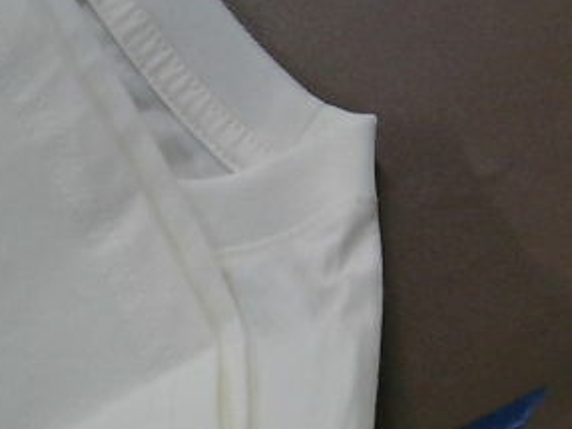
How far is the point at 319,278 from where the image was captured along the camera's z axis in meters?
0.234

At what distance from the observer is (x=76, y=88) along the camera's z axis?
0.250 metres

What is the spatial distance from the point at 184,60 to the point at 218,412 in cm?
9.3

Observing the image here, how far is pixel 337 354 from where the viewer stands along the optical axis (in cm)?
22.4

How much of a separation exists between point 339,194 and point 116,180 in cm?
6.0

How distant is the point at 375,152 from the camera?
24.4cm

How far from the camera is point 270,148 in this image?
24.3 cm

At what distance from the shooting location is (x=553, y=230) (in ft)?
0.785

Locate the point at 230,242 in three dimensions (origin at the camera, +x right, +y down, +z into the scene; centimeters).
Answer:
(-1.5, 0.7, 24.2)

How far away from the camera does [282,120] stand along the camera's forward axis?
0.800ft

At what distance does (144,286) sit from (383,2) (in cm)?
9.6

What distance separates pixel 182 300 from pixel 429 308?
64mm

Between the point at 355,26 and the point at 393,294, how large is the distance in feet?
0.230

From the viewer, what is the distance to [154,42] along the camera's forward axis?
24.9 cm

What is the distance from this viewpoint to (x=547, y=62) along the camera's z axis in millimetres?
243

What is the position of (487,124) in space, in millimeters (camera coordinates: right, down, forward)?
(51, -22, 243)

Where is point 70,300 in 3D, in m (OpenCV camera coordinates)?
(-0.058, 0.023, 0.246)
